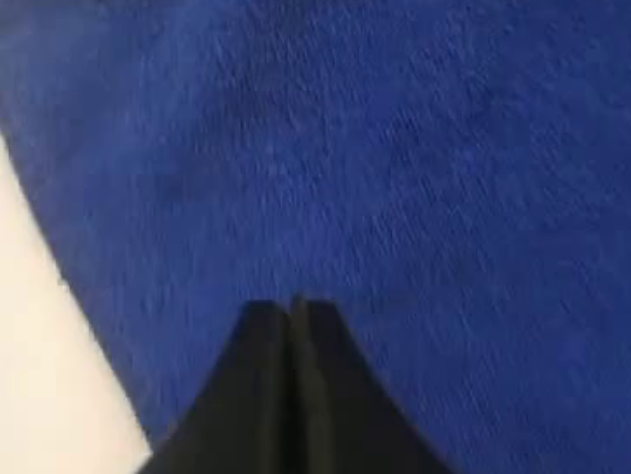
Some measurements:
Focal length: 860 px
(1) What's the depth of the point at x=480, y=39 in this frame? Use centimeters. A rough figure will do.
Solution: 19
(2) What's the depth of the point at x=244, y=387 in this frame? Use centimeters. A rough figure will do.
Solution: 9
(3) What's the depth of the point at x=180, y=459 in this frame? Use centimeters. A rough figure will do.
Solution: 8
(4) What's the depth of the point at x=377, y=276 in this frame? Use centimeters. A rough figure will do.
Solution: 19
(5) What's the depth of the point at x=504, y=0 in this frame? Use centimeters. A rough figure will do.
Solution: 20
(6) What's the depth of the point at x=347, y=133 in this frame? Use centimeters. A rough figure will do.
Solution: 19
